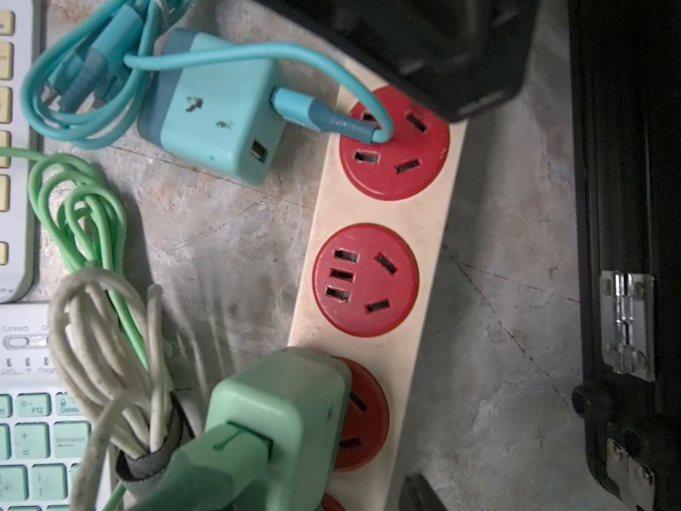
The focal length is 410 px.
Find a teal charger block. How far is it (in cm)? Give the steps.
Pixel: (208, 115)
Endpoints: (151, 84), (282, 128)
Apparent size = √((282 − 151)² + (128 − 84)²) = 138 px
Real size ≈ 4.9 cm
Depth = focal length × real size / apparent size = 410 × 4.9 / 138 = 14.6 cm
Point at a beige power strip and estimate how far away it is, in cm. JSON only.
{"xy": [416, 216], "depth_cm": 14.2}
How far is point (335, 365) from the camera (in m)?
0.130
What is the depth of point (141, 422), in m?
0.144
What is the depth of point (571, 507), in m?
0.179
